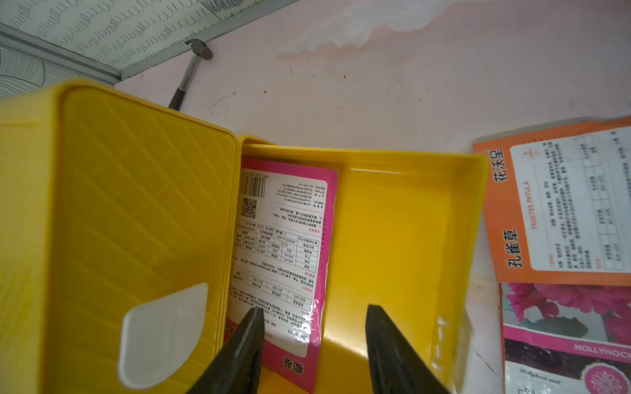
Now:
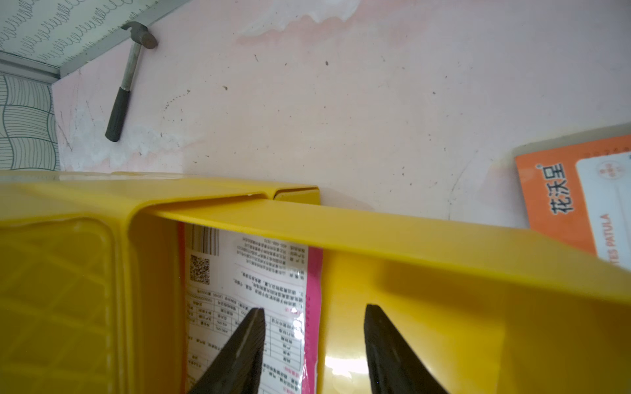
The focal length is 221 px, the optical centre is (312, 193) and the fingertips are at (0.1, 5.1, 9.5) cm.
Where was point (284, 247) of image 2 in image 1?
[311, 187]
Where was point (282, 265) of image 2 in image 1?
[309, 199]
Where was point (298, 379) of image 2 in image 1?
[314, 280]
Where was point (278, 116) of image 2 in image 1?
[305, 113]
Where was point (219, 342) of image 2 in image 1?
[258, 260]
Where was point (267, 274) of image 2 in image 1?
[298, 206]
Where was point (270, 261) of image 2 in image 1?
[301, 197]
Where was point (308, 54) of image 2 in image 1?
[330, 69]
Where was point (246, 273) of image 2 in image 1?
[283, 207]
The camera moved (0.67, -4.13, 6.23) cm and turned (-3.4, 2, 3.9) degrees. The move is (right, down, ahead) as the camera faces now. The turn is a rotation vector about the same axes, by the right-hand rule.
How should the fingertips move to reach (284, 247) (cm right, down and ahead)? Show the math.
Same point in image 1: (311, 187)
Lens distortion: small
Corrected for the turn = (311, 187) rotated by (3.4, -2, -3.9) degrees = (302, 174)
Parallax in y = 174 - 247 = -73 px
Pixels from centre = 174 - 193 = -19 px
Depth = (focal length * move down - pixels from centre * move ahead) / parallax = (221 * (-4.13) - (-19) * 6.23) / (-73) = (-912.73 - (-118.37)) / (-73) = -794.36 / (-73) = 10.9 cm
Right of the camera: about -1.4 cm
Down from the camera: about 2.5 cm
From the fingertips = (right, down, depth) - fingertips = (-1.4, 2.5, 10.9) - (0.1, 5.1, 9.5) = (-1.5, -2.6, 1.4) cm
If I closed now, would that point be between the fingertips? no
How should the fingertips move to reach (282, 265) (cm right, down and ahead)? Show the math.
Same point in image 1: (309, 199)
Lens distortion: small
Corrected for the turn = (309, 199) rotated by (3.4, -2, -3.9) degrees = (301, 186)
Parallax in y = 186 - 265 = -79 px
Pixels from centre = 186 - 193 = -7 px
Depth = (focal length * move down - pixels from centre * move ahead) / parallax = (221 * (-4.13) - (-7) * 6.23) / (-79) = (-912.73 - (-43.61)) / (-79) = -869.12 / (-79) = 11.0 cm
Right of the camera: about -1.5 cm
Down from the camera: about 3.3 cm
From the fingertips = (right, down, depth) - fingertips = (-1.5, 3.3, 11.0) - (0.1, 5.1, 9.5) = (-1.6, -1.8, 1.5) cm
If I closed now, would that point be between the fingertips? no
